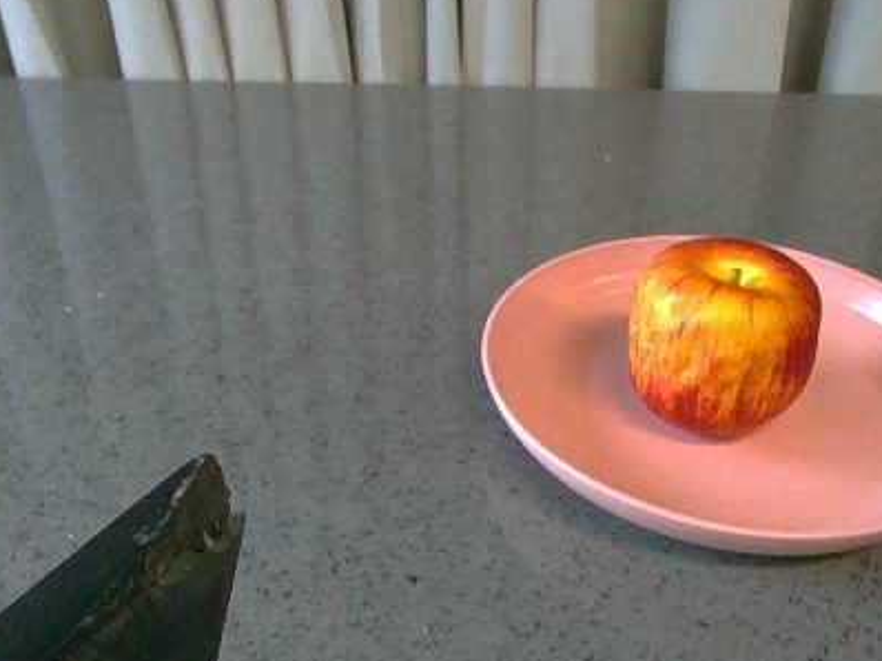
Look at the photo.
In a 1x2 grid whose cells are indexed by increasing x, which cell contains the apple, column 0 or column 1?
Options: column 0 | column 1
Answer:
column 1
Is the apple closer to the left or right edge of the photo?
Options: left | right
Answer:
right
